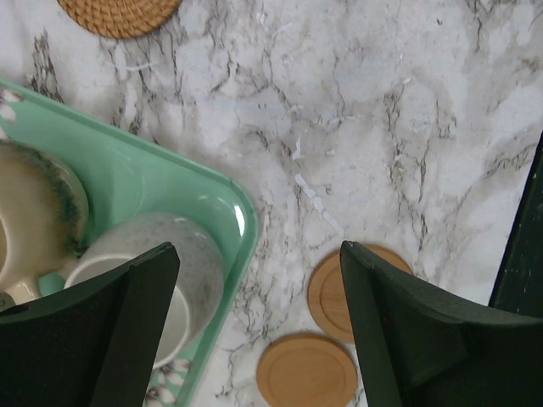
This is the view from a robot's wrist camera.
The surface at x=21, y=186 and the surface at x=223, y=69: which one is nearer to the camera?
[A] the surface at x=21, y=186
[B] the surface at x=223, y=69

A

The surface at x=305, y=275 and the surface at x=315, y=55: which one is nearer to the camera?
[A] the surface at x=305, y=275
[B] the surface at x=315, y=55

B

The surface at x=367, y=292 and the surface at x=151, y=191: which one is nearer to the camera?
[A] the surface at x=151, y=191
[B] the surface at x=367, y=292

B

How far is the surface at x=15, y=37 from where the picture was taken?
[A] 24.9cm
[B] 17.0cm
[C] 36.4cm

A

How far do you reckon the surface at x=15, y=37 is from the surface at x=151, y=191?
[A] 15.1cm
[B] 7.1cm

A

